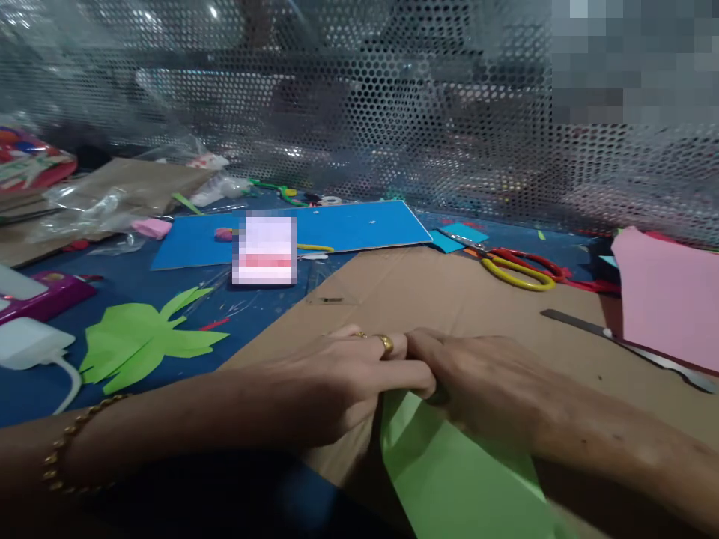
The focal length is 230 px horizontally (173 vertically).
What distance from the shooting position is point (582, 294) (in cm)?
31.0

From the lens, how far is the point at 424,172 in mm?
489

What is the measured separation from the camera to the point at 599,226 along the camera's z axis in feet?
1.421

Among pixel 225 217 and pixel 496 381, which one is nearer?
pixel 496 381

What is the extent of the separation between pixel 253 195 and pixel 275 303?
1.276 ft

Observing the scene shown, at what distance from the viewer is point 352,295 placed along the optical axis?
0.926 ft

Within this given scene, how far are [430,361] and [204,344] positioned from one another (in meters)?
0.211

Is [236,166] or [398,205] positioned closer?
[398,205]

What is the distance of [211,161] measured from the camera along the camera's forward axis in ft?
1.594

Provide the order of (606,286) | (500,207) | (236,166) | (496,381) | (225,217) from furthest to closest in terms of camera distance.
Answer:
(236,166)
(500,207)
(225,217)
(606,286)
(496,381)

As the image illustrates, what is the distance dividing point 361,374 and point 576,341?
0.256 meters

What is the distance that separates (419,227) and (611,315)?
0.283 m

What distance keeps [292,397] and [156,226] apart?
405 millimetres

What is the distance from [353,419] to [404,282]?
0.660 feet

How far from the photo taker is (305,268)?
324 mm

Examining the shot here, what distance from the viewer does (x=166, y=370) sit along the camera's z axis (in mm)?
206

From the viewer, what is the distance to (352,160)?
1.732 feet

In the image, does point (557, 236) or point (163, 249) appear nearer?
point (163, 249)

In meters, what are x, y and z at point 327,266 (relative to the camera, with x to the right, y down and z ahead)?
(-0.045, -0.005, 0.329)

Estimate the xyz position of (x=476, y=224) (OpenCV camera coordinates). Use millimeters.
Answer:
(229, -116, 461)

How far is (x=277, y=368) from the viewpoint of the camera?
0.472ft

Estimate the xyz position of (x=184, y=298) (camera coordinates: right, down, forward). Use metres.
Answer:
(-0.204, 0.044, 0.270)

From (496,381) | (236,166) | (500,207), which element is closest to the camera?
(496,381)
